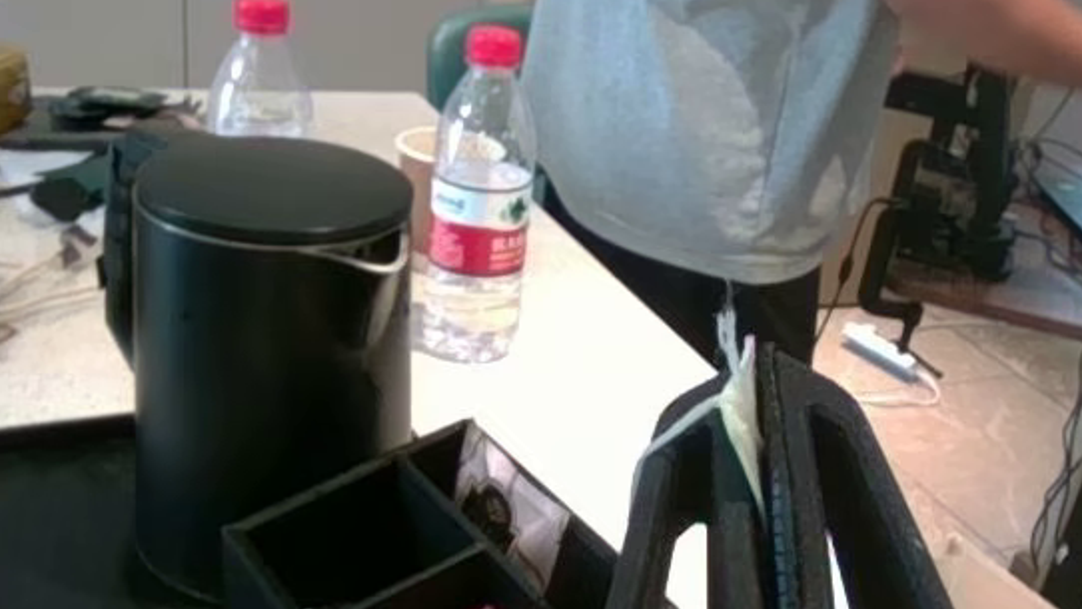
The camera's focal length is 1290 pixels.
- Estimate where the kettle is relative to the camera in 3D, returning x, y, z in inches with axes x right, y down, z forward.
= [-6.4, -3.0, 20.7]
